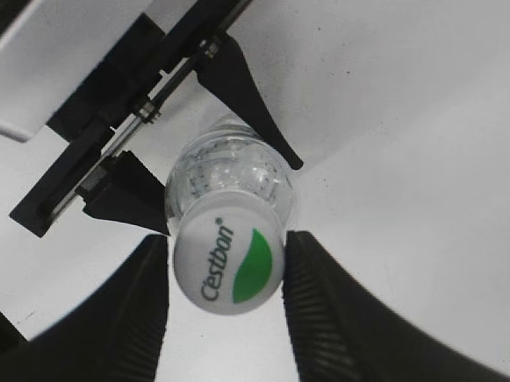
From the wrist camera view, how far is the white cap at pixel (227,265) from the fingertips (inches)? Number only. 0.4
